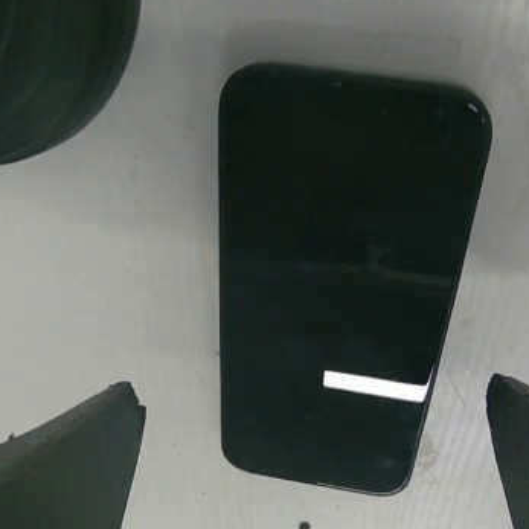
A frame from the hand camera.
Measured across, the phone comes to 0.071 meters.
